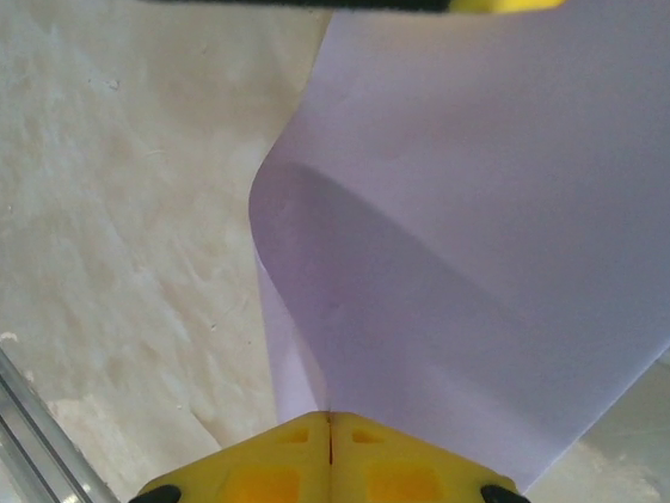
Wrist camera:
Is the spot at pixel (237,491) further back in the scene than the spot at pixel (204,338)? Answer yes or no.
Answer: no
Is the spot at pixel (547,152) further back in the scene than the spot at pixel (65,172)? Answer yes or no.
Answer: no
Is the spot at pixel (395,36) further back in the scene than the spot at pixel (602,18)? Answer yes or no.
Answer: yes
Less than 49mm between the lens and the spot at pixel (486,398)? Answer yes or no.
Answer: no
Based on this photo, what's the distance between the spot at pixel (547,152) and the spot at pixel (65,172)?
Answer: Between the spot at pixel (547,152) and the spot at pixel (65,172), the distance is 187mm.
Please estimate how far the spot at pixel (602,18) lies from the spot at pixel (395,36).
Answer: The straight-line distance between the spot at pixel (602,18) and the spot at pixel (395,36) is 42mm.
